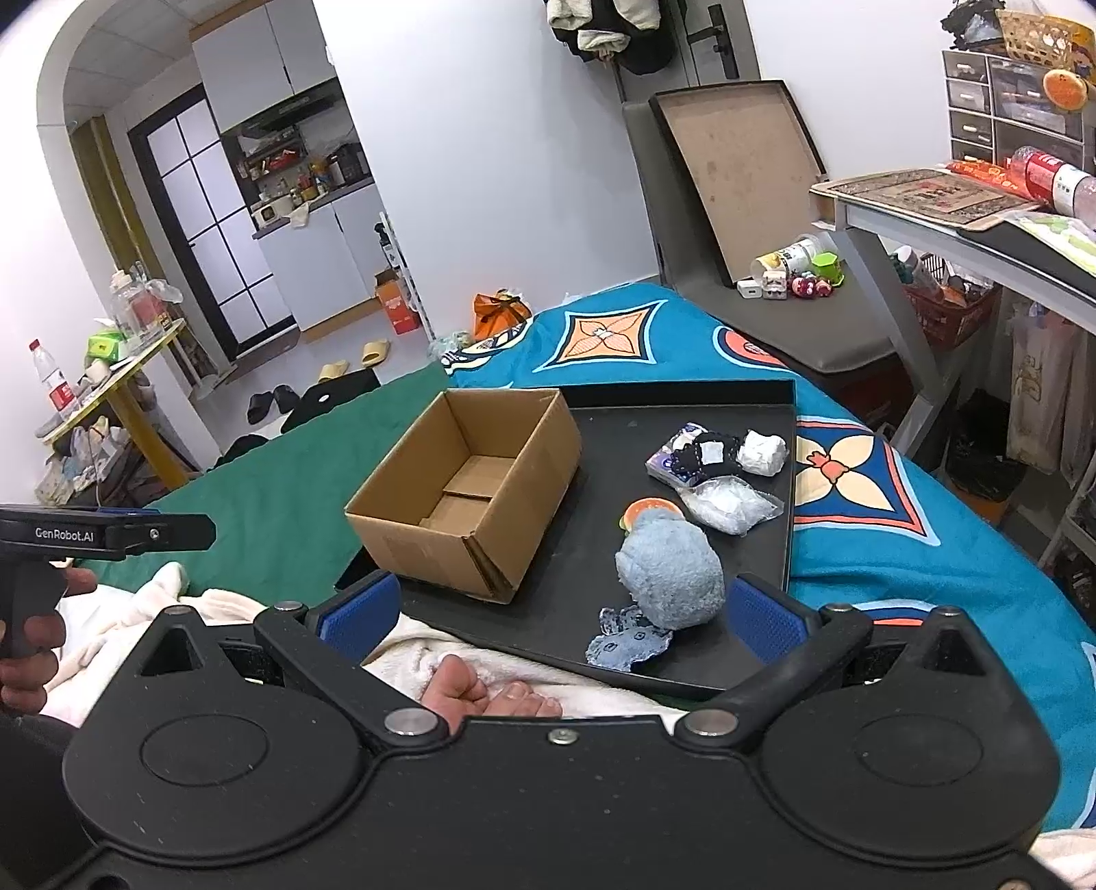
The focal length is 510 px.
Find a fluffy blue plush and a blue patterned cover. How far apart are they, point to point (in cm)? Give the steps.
Fluffy blue plush: at (668, 563), depth ≈ 34.2 cm
Blue patterned cover: at (884, 542), depth ≈ 36.5 cm
Offset across the image ≈ 19.9 cm
Depth offset = 36.5 - 34.2 = 2.3 cm
Total distance = sqrt(offset across the image^2 + depth offset^2) = sqrt(19.9^2 + 2.3^2) = 20.0 cm
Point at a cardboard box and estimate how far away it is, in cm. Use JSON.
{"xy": [458, 508], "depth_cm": 54.2}
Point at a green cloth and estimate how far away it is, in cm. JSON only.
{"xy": [287, 542], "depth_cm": 60.1}
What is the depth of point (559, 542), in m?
0.48
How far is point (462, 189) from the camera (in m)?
1.54
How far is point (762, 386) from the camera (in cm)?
52.2
